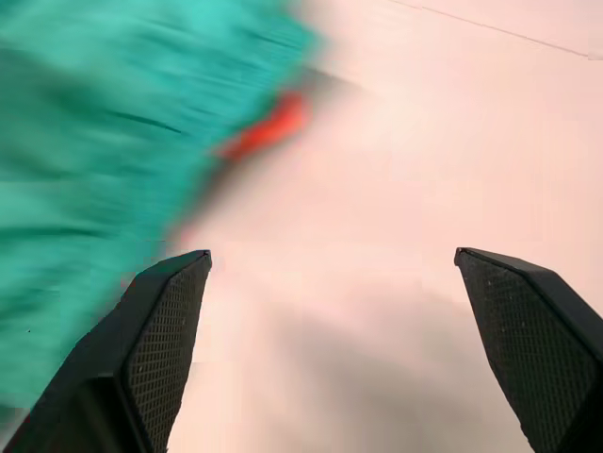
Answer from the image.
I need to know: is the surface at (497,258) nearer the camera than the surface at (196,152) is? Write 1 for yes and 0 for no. 1
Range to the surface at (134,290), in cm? The depth is 7.1 cm.
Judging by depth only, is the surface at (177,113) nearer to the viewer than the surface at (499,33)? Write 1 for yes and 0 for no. 1
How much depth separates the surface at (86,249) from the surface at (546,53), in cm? Estimated 7.6 cm.
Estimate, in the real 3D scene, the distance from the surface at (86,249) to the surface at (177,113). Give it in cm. 7.5 cm
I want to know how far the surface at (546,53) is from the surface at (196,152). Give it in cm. 22.0 cm
